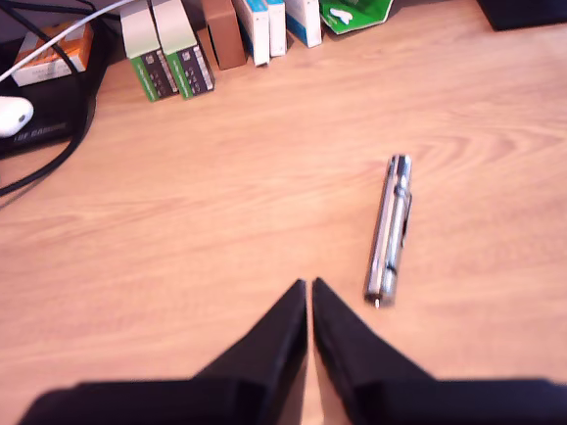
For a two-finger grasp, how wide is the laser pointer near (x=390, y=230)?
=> 1.8 cm.
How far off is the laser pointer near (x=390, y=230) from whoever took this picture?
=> 25.6 cm.
